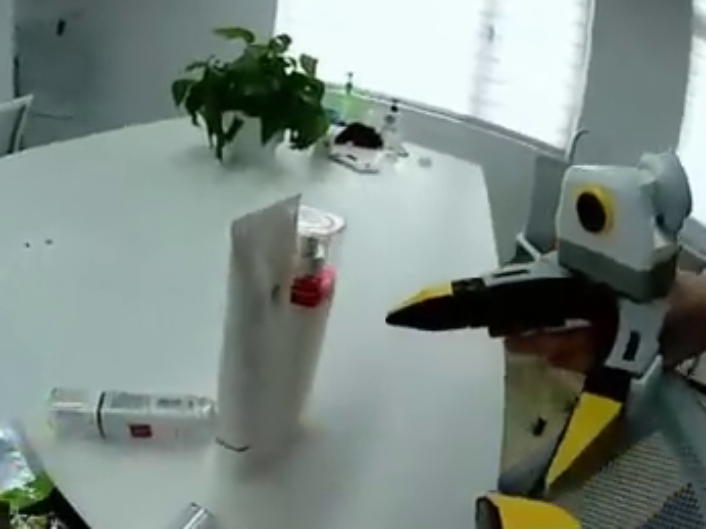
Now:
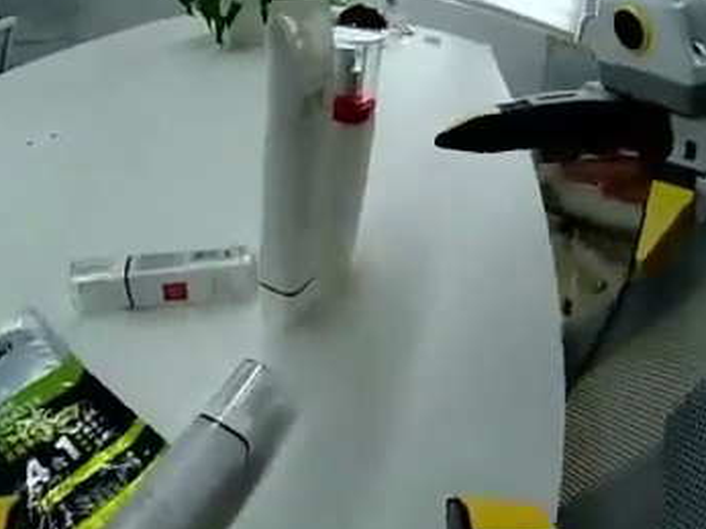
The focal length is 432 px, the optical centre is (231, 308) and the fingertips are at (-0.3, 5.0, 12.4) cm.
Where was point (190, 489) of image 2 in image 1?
out of view
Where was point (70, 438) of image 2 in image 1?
out of view
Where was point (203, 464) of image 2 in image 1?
out of view
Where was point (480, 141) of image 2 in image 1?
[429, 320]
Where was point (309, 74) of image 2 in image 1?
[266, 276]
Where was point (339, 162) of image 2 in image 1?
[293, 340]
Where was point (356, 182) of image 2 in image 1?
[308, 358]
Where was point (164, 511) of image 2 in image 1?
out of view
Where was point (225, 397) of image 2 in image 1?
out of view
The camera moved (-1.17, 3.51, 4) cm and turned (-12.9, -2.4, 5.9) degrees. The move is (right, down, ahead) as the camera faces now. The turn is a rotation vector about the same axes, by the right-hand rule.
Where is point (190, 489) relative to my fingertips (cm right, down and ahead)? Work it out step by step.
In image 1: out of view, so can't triangulate
Estimated depth ≈ 17.2 cm
Right of the camera ≈ -1.7 cm
Down from the camera ≈ 7.7 cm
Offset = (right, down, depth) - fingertips = (-1.7, 7.7, 17.2) - (-0.3, 5.0, 12.4) = (-1.4, 2.7, 4.8) cm
Between the fingers? no
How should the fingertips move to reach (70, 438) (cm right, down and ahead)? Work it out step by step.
In image 1: out of view, so can't triangulate
Estimated depth ≈ 21.5 cm
Right of the camera ≈ -8.7 cm
Down from the camera ≈ 7.0 cm
Offset = (right, down, depth) - fingertips = (-8.7, 7.0, 21.5) - (-0.3, 5.0, 12.4) = (-8.4, 2.0, 9.1) cm
Between the fingers? no
